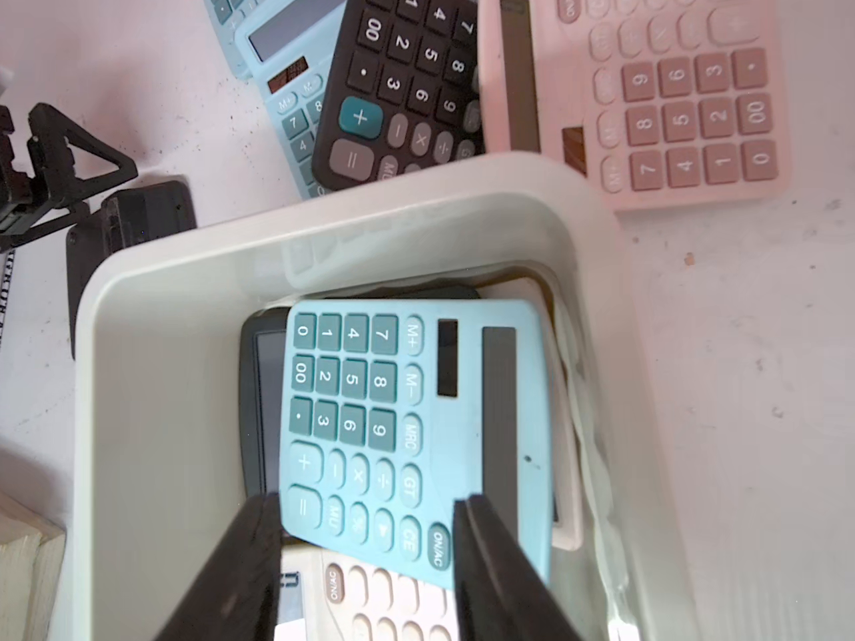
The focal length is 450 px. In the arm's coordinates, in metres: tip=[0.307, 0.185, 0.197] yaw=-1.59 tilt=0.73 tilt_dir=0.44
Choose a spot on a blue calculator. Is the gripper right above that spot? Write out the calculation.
Blue calculator: at (400, 409)
Going straight down, the gripper lands at: (464, 441)
Offset right in the picture: about -0.028 m
Offset up in the picture: about 0.010 m
Picture right, in the arm's axes = (cos(yaw), sin(yaw)) = (cos(-1.59), sin(-1.59)) = (-0.019, -1.000)
Picture up, in the arm's axes = (-sin(yaw), cos(yaw)) = (1.000, -0.019)
Move = offset right * picture right + offset up * picture up = -0.028 * (-0.019, -1.000) + 0.010 * (1.000, -0.019) = (0.011, 0.028) m
Target = tip + move = (0.307, 0.185) + (0.011, 0.028) = (0.318, 0.213) m
Distance to move = sqrt(0.011^2 + 0.028^2) = 0.030 m
Lined up (within 0.02 m)? 0.030 >= 0.02, so no
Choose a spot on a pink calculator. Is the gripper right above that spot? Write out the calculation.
Pink calculator: at (656, 82)
Going straight down, the gripper lands at: (464, 441)
Offset right in the picture: about 0.093 m
Offset up in the picture: about 0.161 m
Picture right, in the arm's axes = (cos(yaw), sin(yaw)) = (cos(-1.59), sin(-1.59)) = (-0.019, -1.000)
Picture up, in the arm's axes = (-sin(yaw), cos(yaw)) = (1.000, -0.019)
Move = offset right * picture right + offset up * picture up = 0.093 * (-0.019, -1.000) + 0.161 * (1.000, -0.019) = (0.159, -0.096) m
Target = tip + move = (0.307, 0.185) + (0.159, -0.096) = (0.466, 0.089) m
Distance to move = sqrt(0.159^2 + (-0.096)^2) = 0.186 m
Lined up (within 0.02 m)? 0.186 >= 0.02, so no
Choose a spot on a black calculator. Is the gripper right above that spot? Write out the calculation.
Black calculator: at (400, 76)
Going straight down, the gripper lands at: (464, 441)
Offset right in the picture: about -0.032 m
Offset up in the picture: about 0.167 m
Picture right, in the arm's axes = (cos(yaw), sin(yaw)) = (cos(-1.59), sin(-1.59)) = (-0.019, -1.000)
Picture up, in the arm's axes = (-sin(yaw), cos(yaw)) = (1.000, -0.019)
Move = offset right * picture right + offset up * picture up = -0.032 * (-0.019, -1.000) + 0.167 * (1.000, -0.019) = (0.168, 0.029) m
Target = tip + move = (0.307, 0.185) + (0.168, 0.029) = (0.475, 0.214) m
Distance to move = sqrt(0.168^2 + 0.029^2) = 0.170 m
Lined up (within 0.02 m)? 0.170 >= 0.02, so no
